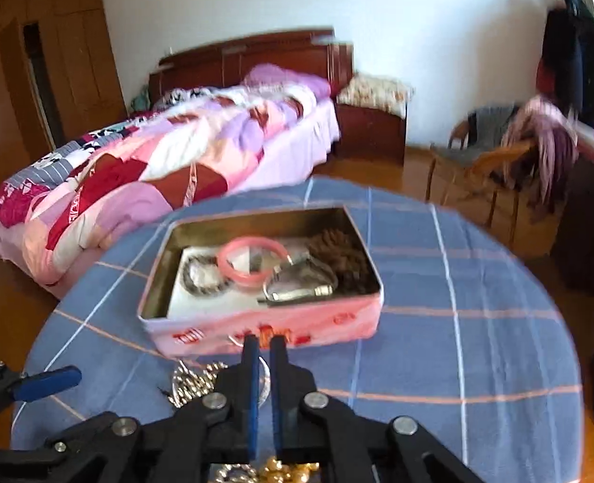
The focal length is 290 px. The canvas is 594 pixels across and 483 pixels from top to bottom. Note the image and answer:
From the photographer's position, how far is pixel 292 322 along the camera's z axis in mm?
208

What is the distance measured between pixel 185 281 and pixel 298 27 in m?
2.53

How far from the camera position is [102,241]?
1.918ft

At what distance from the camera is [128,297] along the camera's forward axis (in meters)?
0.27

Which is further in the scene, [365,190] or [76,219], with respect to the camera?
[76,219]

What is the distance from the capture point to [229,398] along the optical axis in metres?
0.07

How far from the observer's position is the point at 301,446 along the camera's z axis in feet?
0.20

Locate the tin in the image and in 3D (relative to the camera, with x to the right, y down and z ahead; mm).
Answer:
(267, 326), at (-21, 63, 208)

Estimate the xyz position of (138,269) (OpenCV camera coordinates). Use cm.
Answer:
(-18.9, 3.1, 30.9)

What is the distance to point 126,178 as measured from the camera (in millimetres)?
792

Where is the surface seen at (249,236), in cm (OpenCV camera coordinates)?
(-5.5, -0.6, 33.6)

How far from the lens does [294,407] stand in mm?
73

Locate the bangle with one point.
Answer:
(266, 381)

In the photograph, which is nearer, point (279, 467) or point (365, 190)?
point (279, 467)

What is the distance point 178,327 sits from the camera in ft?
0.66

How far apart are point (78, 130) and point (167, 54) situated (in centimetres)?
128.4

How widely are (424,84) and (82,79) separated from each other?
3.42m

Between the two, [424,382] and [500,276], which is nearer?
[424,382]

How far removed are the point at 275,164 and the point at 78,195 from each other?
2.492ft
